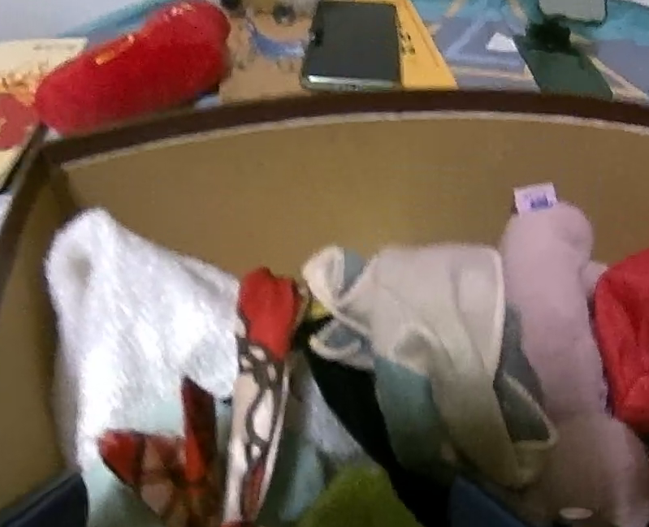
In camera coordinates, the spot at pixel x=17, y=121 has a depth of 0.415 meters.
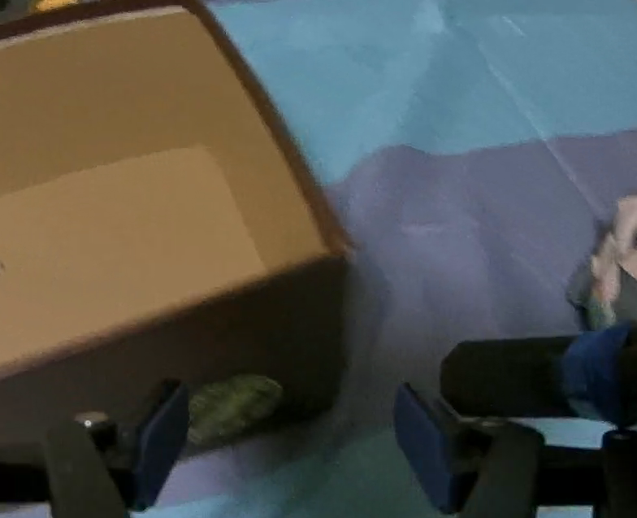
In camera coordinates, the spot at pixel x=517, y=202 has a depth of 0.345 meters.
